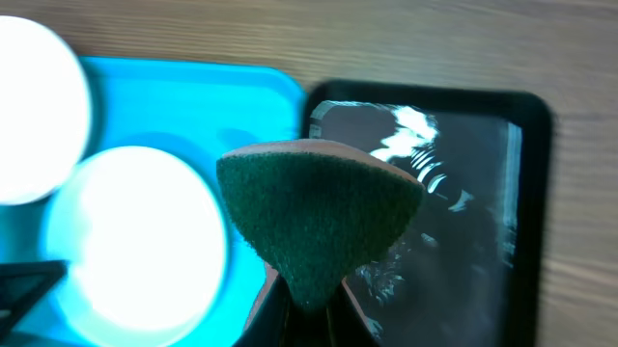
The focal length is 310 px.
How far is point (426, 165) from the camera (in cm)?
26.7
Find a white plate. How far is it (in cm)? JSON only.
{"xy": [43, 86], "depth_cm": 32.7}
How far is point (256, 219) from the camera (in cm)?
7.4
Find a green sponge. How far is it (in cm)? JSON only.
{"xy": [323, 202], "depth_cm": 7.0}
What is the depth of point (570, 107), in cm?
25.5
